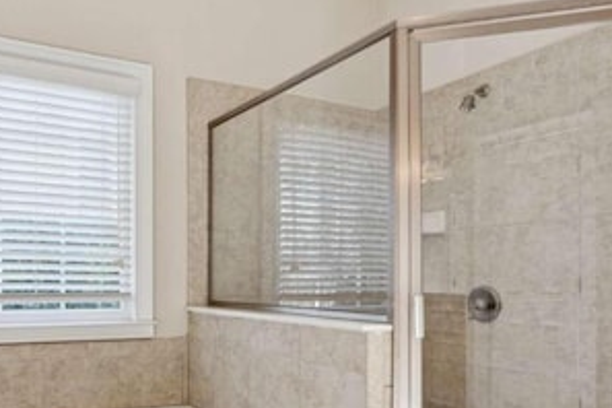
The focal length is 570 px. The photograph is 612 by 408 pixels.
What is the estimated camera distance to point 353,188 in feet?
6.58

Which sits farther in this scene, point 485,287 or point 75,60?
point 75,60

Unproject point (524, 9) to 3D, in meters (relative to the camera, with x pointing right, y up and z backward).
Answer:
(0.57, 0.51, -1.77)

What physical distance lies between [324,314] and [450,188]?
22.4 inches

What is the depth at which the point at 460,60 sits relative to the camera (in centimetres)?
193

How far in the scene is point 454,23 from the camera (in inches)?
71.8

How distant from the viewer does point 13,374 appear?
6.78 feet

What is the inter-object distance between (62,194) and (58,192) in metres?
0.02

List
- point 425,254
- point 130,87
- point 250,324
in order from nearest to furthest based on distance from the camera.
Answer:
point 425,254 → point 250,324 → point 130,87

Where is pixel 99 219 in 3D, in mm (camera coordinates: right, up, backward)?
(-900, -68, -2396)

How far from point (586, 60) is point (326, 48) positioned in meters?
1.52

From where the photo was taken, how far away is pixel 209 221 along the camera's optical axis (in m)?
2.68

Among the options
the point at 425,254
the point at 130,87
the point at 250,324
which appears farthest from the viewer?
the point at 130,87

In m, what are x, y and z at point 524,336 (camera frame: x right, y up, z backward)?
(0.70, -0.45, -1.96)

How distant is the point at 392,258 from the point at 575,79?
2.73 feet

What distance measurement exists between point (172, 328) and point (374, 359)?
3.92ft

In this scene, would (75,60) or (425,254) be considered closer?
(425,254)

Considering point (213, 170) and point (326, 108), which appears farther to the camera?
point (213, 170)

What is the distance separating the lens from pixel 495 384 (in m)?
1.94

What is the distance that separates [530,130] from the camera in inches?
84.5

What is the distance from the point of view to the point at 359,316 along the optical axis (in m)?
1.81

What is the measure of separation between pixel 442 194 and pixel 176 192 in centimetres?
125

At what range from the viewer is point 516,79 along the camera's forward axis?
6.84 ft
